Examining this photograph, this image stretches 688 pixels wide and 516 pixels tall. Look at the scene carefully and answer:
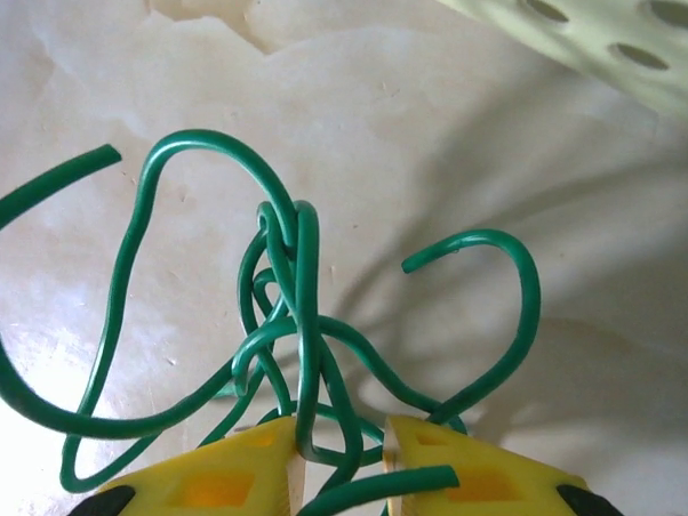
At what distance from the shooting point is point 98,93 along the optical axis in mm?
118

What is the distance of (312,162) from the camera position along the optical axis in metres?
0.102

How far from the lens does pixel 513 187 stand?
0.089 metres

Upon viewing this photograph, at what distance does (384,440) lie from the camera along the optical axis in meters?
0.094

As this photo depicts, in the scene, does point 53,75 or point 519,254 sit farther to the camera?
point 53,75

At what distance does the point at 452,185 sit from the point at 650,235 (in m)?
0.038

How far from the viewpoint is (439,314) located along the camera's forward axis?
0.318 feet

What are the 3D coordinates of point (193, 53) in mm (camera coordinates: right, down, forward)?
(-36, -49, 108)

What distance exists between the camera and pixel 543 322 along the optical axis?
90mm

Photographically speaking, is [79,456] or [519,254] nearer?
[519,254]

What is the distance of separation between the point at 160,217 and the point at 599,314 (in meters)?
0.104

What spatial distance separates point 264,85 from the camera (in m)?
0.103

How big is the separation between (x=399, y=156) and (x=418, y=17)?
2.8 cm

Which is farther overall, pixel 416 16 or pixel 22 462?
pixel 22 462

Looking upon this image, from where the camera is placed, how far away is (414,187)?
0.095 meters

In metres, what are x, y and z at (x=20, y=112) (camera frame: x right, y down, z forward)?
(-0.091, -0.041, 0.127)

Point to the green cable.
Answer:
(305, 285)

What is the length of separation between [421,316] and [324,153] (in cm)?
4.2
